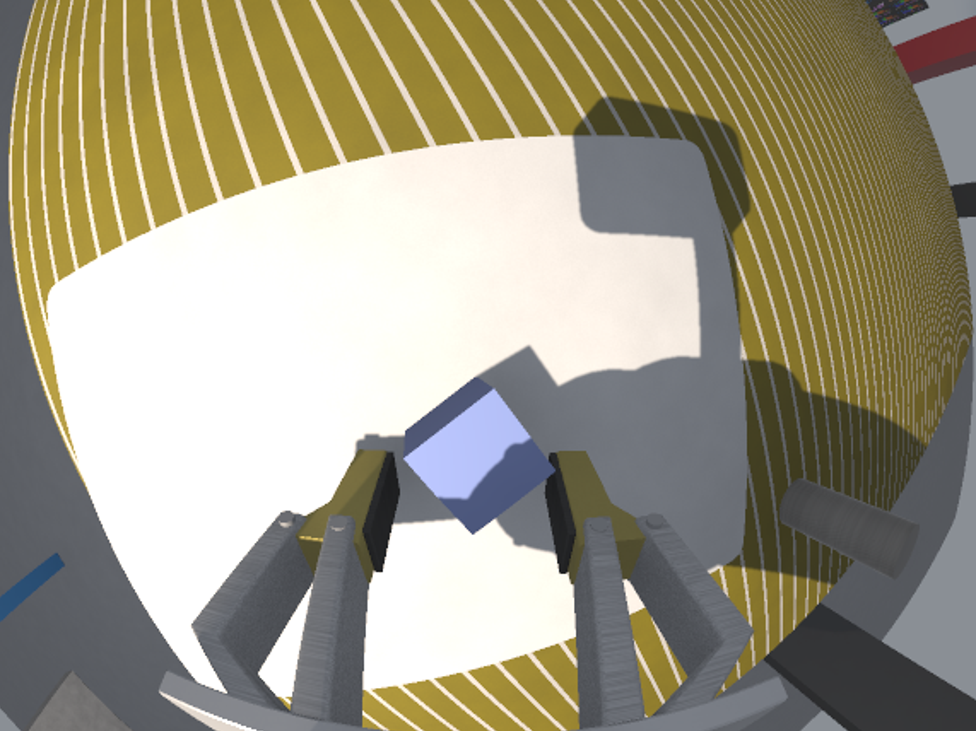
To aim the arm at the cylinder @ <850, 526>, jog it 18.1cm to the right and 4.2cm down.
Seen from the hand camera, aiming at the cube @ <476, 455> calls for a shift up.
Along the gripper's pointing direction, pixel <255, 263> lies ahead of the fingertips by 2.1cm.
